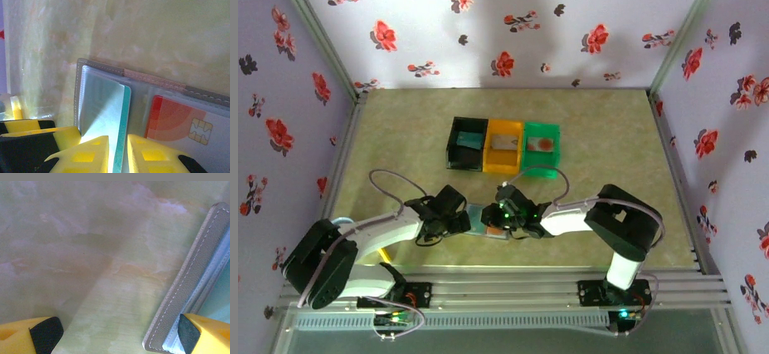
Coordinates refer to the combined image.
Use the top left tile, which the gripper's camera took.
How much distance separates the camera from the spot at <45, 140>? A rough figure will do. 10 centimetres
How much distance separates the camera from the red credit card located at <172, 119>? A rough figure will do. 8 centimetres
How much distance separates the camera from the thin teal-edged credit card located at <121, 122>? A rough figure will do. 11 centimetres
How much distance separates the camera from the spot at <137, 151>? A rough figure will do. 7 centimetres
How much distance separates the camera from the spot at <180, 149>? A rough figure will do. 8 centimetres
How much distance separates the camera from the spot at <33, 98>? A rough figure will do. 26 centimetres
